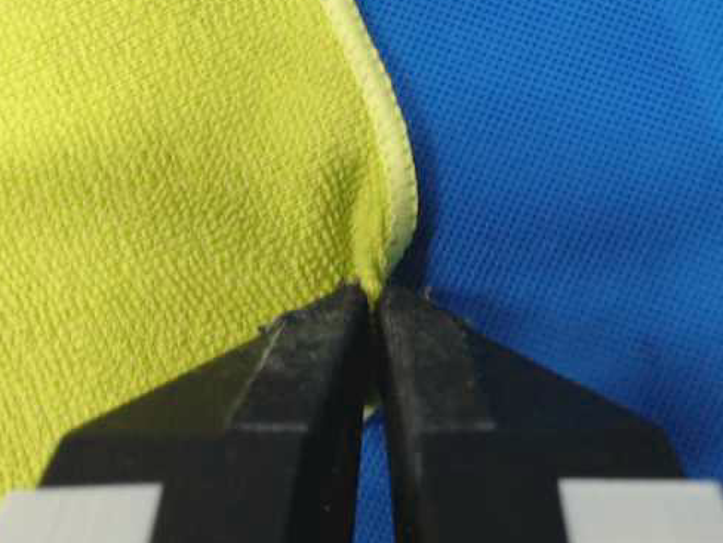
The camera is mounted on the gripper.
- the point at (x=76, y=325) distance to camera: 169 millimetres
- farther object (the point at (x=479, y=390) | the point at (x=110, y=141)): The point at (x=110, y=141)
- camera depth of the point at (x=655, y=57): 157 millimetres
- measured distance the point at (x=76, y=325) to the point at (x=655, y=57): 108 millimetres
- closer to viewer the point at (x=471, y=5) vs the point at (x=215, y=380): The point at (x=215, y=380)
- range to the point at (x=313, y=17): 172 millimetres
